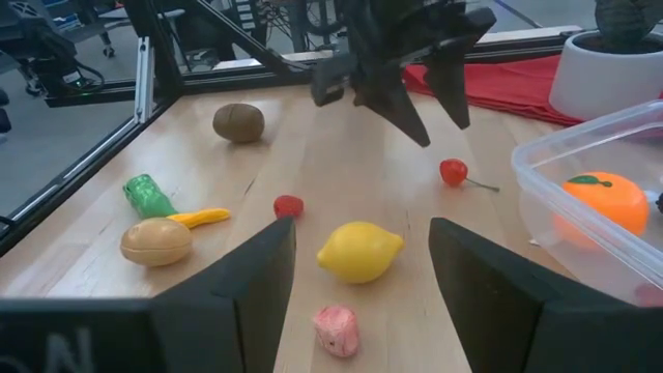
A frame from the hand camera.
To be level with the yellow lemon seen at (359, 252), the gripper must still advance 103 mm.
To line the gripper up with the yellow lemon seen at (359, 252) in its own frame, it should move 9 mm right and 69 mm down.
